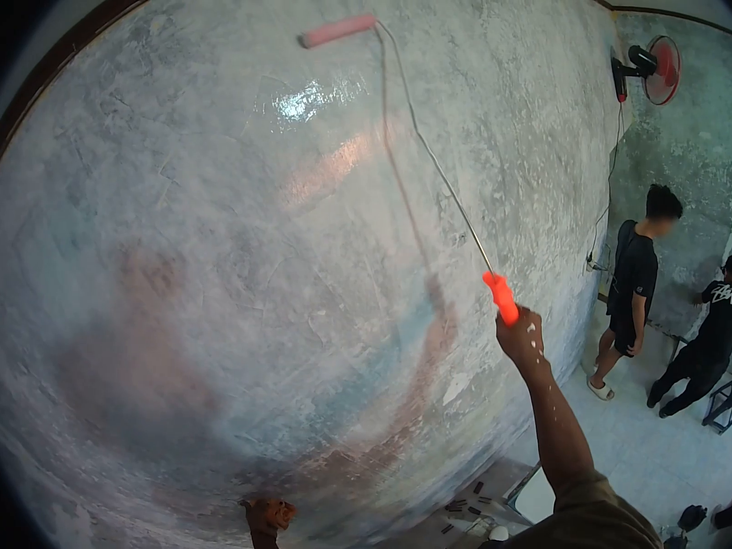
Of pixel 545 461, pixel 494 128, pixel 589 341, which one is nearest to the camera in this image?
pixel 545 461

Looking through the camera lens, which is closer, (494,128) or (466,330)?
(494,128)

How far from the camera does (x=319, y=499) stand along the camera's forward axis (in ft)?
2.14

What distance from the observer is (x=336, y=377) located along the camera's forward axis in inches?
19.89

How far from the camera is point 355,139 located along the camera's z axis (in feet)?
1.18

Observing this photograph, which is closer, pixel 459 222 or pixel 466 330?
pixel 459 222

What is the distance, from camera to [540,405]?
342mm

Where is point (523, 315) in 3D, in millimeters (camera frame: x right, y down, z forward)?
(256, 68, 404)

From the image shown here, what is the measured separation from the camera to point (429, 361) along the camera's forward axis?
63.1cm

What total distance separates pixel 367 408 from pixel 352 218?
423 mm

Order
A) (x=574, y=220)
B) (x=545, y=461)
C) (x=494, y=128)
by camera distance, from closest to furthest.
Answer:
(x=545, y=461) → (x=494, y=128) → (x=574, y=220)

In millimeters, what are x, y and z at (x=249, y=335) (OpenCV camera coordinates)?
(-176, 90, 390)

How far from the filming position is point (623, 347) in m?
1.16

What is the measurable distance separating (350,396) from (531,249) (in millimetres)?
609

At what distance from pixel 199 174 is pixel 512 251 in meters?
0.68

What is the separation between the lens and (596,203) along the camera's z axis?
0.89 m

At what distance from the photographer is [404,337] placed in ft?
1.82

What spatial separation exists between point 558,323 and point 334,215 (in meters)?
1.18

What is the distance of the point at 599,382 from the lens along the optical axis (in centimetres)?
152.4

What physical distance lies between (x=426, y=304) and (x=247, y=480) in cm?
59.1

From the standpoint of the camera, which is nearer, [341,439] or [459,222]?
[459,222]

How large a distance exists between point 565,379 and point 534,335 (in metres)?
1.93

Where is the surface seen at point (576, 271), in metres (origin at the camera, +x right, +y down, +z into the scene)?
(0.904, -0.013, 0.970)
